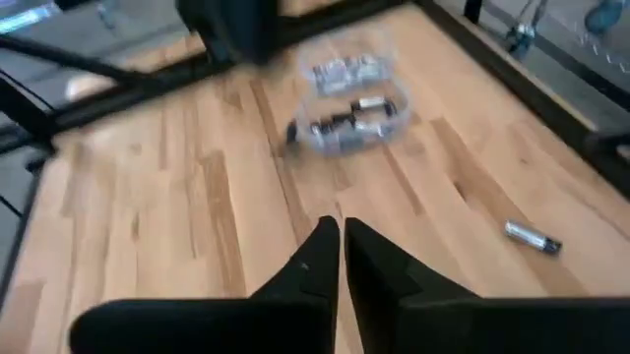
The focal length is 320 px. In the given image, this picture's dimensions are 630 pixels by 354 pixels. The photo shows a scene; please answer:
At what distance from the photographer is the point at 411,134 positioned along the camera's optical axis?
0.423 meters

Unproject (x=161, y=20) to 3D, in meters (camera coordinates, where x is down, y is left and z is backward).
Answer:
(-1.227, 1.176, -2.464)

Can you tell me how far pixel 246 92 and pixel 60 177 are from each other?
13.40 inches

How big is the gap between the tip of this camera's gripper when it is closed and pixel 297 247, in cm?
26.9

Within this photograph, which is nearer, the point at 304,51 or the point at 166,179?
the point at 166,179

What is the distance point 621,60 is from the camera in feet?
4.035

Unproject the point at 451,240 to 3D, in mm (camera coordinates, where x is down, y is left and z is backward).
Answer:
(67, -147, -335)

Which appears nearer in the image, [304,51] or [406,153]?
[406,153]

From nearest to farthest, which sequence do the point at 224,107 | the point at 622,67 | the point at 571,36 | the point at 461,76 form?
the point at 461,76
the point at 224,107
the point at 622,67
the point at 571,36

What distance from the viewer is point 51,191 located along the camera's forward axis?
1.678ft

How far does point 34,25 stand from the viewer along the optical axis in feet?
8.821

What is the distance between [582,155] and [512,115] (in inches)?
3.49

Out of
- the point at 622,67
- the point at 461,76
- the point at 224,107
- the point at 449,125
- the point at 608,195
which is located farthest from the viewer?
the point at 622,67

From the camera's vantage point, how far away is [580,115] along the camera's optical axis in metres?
0.367

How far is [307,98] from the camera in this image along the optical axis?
1.655ft

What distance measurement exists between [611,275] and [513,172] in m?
0.129

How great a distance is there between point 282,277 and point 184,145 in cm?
49.0

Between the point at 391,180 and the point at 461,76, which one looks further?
the point at 461,76

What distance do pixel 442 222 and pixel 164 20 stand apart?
2.776 meters

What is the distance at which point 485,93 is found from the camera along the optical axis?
1.426ft

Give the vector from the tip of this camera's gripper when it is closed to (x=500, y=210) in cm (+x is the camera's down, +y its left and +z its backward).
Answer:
(1.8, -19.2, -23.2)

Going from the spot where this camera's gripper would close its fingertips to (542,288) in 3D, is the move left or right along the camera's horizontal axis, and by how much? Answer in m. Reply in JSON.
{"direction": "right", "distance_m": 0.204}

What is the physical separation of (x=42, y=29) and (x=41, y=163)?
3.164m

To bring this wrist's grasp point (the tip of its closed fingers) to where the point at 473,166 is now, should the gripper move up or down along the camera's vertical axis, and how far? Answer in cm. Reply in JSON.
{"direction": "up", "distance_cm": 3.1}

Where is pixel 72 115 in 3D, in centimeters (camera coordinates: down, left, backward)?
(-11.6, 45.3, -59.5)

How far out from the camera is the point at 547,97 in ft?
1.283

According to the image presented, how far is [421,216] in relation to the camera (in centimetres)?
35.7
